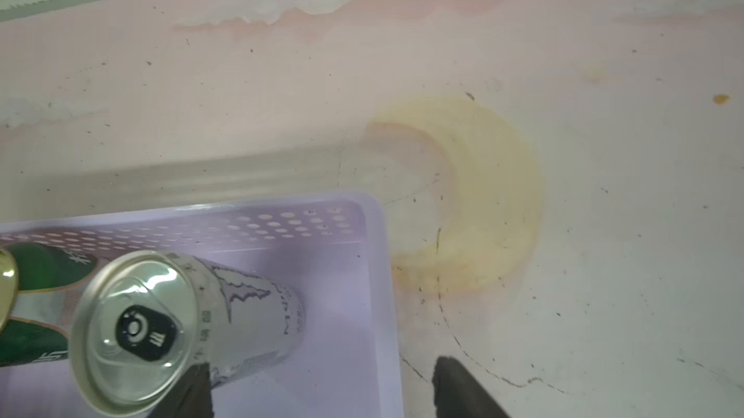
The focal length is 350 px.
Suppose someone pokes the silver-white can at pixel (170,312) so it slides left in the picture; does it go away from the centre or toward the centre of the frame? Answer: away from the centre
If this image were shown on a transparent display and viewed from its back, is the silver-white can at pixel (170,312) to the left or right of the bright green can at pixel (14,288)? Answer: left
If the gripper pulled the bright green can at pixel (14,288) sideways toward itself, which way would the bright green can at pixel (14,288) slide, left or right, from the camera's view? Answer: right
